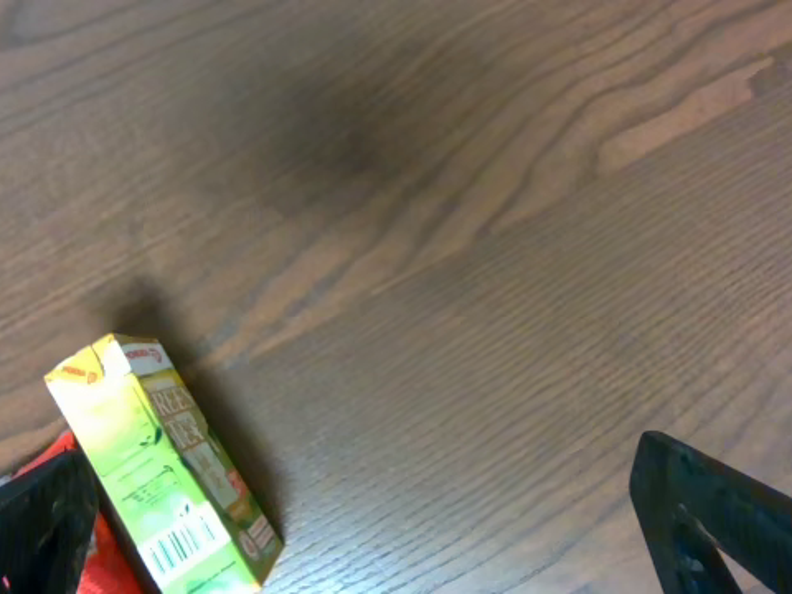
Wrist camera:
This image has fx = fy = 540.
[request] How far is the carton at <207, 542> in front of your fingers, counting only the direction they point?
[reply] 9 cm forward.
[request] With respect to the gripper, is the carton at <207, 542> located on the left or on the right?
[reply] Confirmed: left.
